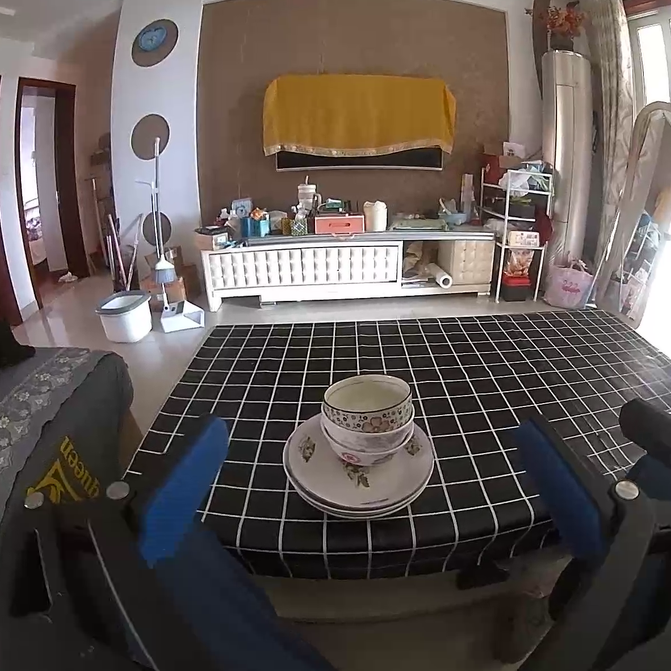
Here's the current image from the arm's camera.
Find the true width of the cream bowl @ (369, 403). In centimeters, please. Leave out the unit. -> 10.3
How far back from the lens is the cream bowl @ (369, 403) (centimeters)? Leave out the unit. -> 38.5
The white bucket @ (124, 313) or the white plate @ (344, 487), which one's closer? -> white plate
